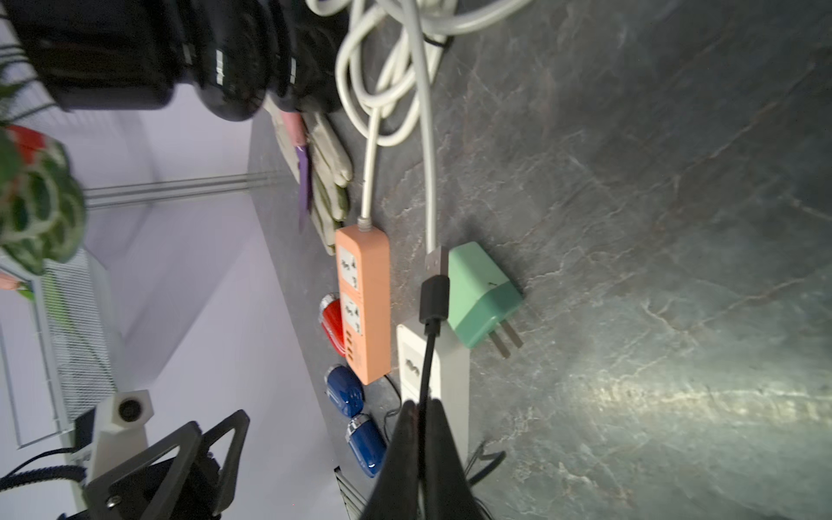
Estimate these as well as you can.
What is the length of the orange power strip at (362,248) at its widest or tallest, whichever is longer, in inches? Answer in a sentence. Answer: At its longest, the orange power strip at (362,248) measures roughly 6.1 inches.
